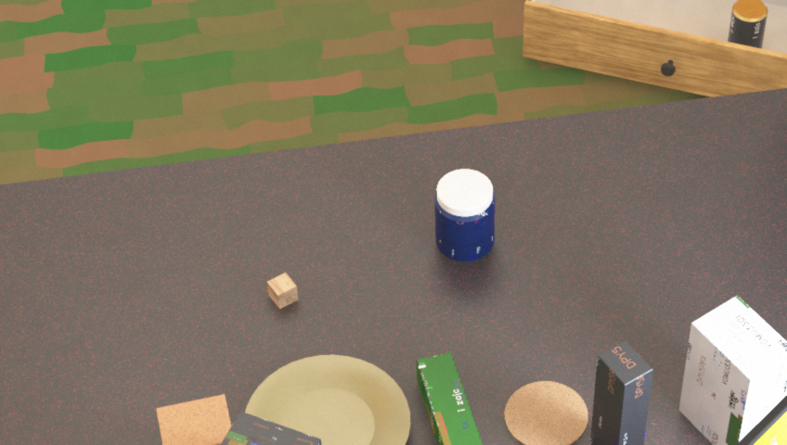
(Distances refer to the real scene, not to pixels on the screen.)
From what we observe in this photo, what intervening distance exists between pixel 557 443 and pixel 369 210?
1.413 ft

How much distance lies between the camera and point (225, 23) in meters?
3.680

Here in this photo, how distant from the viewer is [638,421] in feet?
6.734

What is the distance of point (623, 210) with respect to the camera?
239.0 cm

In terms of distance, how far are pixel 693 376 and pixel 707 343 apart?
77mm

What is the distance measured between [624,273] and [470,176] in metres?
0.228

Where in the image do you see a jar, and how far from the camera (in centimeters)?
(464, 215), 227.3 centimeters

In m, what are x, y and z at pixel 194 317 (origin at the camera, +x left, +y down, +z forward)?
(0.246, 0.118, 2.297)

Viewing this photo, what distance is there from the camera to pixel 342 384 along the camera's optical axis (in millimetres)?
2214

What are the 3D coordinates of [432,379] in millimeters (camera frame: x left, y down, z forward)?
(-45, 184, 2172)

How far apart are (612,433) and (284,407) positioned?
0.396 m

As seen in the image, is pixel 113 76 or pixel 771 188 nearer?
pixel 771 188

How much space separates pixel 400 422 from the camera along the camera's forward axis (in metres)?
2.168

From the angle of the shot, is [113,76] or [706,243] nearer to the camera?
[706,243]

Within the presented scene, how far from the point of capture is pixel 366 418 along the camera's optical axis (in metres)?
2.184

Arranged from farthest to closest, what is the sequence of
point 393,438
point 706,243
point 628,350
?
point 706,243
point 393,438
point 628,350

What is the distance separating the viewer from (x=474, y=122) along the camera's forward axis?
11.411 ft

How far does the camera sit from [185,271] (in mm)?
2347

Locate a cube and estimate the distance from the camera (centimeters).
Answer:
(282, 290), 228.6 centimeters
